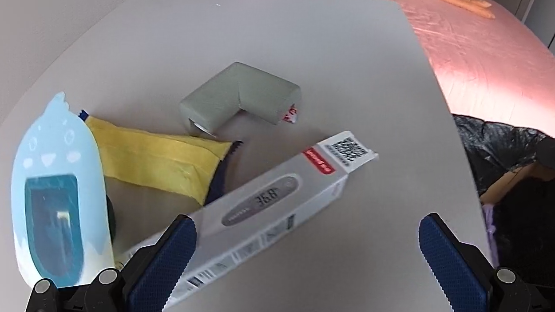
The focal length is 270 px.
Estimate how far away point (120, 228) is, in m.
0.132
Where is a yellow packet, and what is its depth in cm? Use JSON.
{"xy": [153, 162], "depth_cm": 14.4}
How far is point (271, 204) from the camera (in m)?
0.127
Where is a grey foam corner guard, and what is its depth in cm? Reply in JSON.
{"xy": [242, 100], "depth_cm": 17.4}
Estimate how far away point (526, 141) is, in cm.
36.1
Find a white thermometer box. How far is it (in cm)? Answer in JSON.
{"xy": [264, 207], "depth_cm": 12.6}
